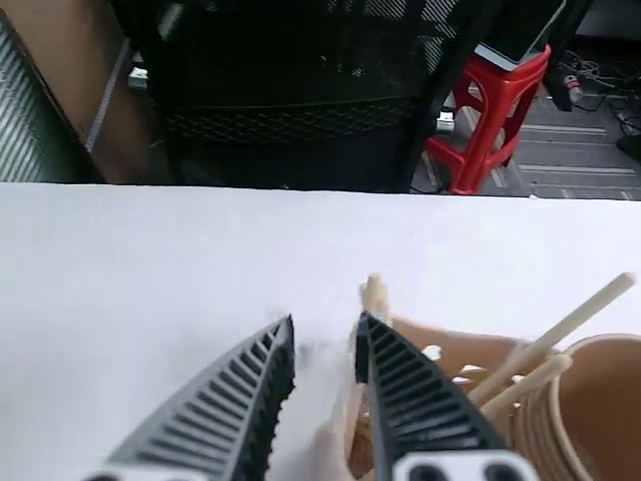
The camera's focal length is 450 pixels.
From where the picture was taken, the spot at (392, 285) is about 15.4in away.
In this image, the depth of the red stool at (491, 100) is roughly 50.2in.
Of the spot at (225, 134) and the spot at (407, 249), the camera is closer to the spot at (407, 249).
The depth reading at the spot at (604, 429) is 8.2in.
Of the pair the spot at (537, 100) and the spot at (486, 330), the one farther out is the spot at (537, 100).
